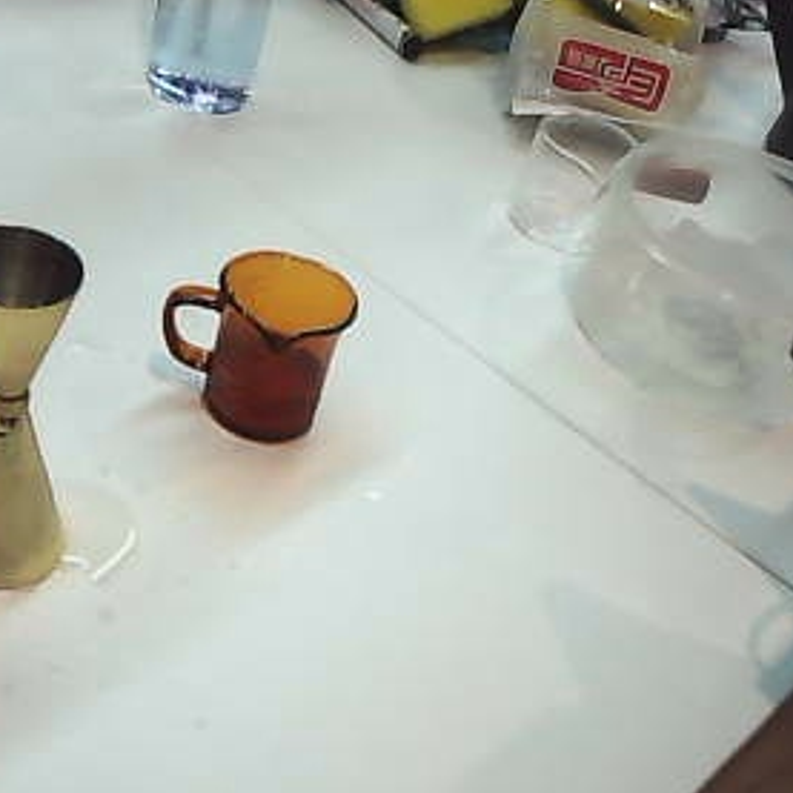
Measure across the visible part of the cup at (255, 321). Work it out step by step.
Real size ≈ 7.6 cm
Edges: (216, 419), (283, 252)
Size in the image = √((283 − 216)² + (419 − 252)²) = 180 px
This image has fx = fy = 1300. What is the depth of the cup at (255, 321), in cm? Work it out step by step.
Distance from the camera = focal length × real size ÷ size in the image = 1300 × 7.6 ÷ 180 = 54.9 cm
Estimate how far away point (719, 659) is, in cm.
52.9
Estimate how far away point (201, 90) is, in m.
0.74
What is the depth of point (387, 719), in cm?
46.8
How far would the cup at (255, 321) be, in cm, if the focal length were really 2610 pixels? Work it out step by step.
Distance from the camera = focal length × real size ÷ size in the image = 2610 × 7.6 ÷ 180 = 110.2 cm
